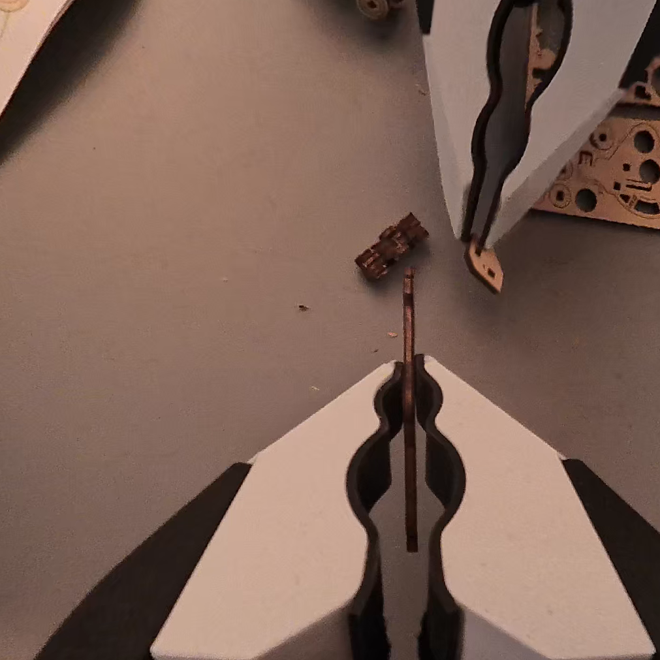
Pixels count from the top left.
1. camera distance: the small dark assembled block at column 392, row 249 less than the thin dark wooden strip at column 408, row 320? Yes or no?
No.
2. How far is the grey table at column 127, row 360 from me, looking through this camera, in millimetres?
222 millimetres.
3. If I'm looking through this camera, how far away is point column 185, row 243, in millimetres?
229 millimetres.
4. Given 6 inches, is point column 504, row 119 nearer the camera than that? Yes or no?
No.
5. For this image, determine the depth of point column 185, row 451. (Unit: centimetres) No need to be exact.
22 centimetres.
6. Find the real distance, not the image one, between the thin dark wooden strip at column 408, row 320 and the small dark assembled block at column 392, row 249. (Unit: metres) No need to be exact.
0.08 metres.
